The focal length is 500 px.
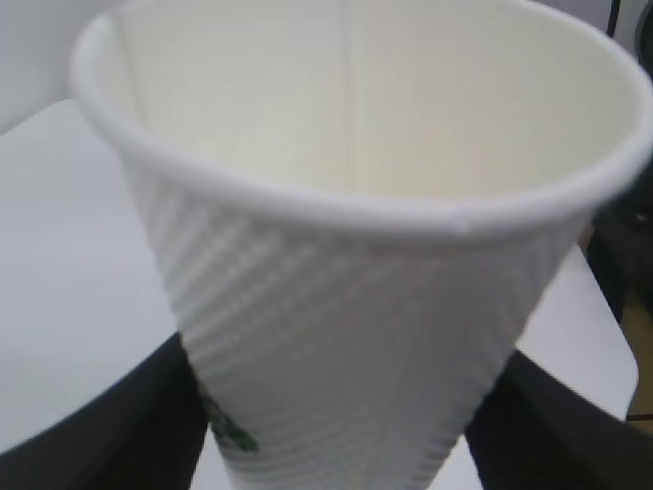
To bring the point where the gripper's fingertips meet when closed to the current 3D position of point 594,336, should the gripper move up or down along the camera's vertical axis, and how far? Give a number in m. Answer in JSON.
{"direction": "down", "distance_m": 0.034}

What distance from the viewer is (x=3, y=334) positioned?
1.023ft

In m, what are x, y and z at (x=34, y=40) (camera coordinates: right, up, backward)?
(-0.329, 0.212, -0.570)

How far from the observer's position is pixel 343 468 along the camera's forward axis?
0.281 feet

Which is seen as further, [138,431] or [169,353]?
[169,353]

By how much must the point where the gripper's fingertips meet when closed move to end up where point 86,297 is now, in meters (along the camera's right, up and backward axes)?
(-0.163, -0.015, -0.218)

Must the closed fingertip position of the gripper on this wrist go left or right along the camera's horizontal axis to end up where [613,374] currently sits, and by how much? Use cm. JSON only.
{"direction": "right", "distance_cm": 15.9}

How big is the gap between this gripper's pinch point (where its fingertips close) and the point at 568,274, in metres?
0.29

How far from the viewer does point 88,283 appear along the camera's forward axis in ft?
1.15

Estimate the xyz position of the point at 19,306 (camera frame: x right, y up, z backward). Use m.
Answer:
(-0.201, -0.051, -0.332)

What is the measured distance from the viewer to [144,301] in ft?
1.10

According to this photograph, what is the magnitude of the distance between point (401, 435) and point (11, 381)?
281mm

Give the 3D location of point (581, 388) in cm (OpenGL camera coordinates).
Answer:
(13.9, -8.7, -27.7)

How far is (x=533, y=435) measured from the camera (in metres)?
0.08

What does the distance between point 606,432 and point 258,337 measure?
0.05m

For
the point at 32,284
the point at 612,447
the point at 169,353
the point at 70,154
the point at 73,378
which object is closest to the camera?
the point at 612,447

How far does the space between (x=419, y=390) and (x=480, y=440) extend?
4.3cm

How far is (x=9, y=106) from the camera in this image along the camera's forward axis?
1.854ft

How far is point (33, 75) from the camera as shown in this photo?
583mm

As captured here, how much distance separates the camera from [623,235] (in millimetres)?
366

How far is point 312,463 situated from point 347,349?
0.108 ft

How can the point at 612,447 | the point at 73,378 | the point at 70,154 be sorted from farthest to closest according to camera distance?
the point at 70,154, the point at 73,378, the point at 612,447

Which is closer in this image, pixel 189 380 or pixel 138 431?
pixel 138 431

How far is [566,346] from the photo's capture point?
0.30m

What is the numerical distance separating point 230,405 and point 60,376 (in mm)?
248

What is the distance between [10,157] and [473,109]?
540 mm
